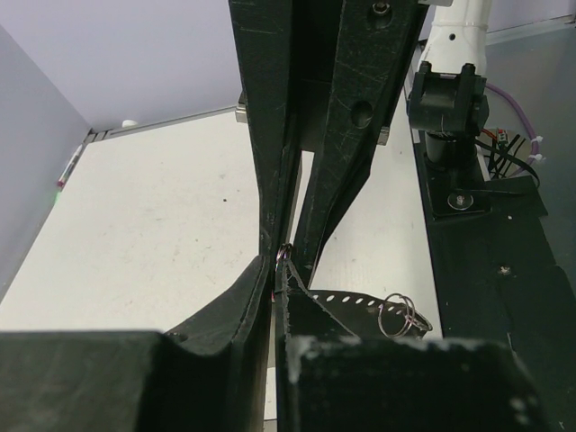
Pixel <548, 317> sits 39 cm from the camera.
The range from the camera to pixel <232, 195> is 65 cm.
The camera depth at pixel <88, 62> is 82 cm.
Between pixel <181, 198> and pixel <227, 61>, the one that comes first in depth is pixel <181, 198>.
Pixel <123, 16> appears at a camera distance of 74 cm.
The distance between the lens and pixel <461, 211> is 49 cm.
